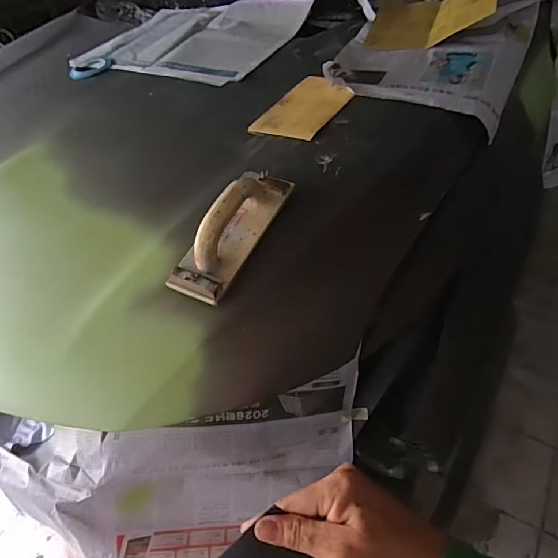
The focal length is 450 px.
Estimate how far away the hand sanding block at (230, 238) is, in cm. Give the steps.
Edges: (268, 173), (186, 296)
Actual span ≈ 19.9 cm
Apparent span = √((268 - 186)² + (296 - 173)²) = 148 px
Distance from the camera = focal length · actual span / apparent span = 450 · 19.9 / 148 = 60.5 cm
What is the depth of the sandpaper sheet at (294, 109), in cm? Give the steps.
Edges: (247, 130), (353, 93)
Actual span ≈ 21.2 cm
Apparent span = √((353 - 247)² + (130 - 93)²) = 112 px
Distance from the camera = focal length · actual span / apparent span = 450 · 21.2 / 112 = 85.2 cm
